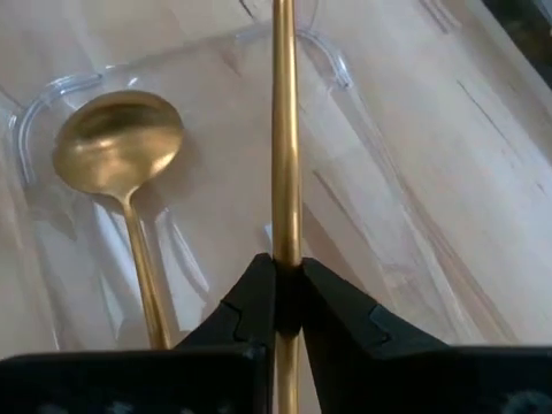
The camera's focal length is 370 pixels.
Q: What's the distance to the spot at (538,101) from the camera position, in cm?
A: Approximately 17.2 cm.
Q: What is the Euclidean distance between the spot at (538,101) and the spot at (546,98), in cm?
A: Approximately 0.5 cm.
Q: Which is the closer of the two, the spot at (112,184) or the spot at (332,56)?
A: The spot at (112,184).
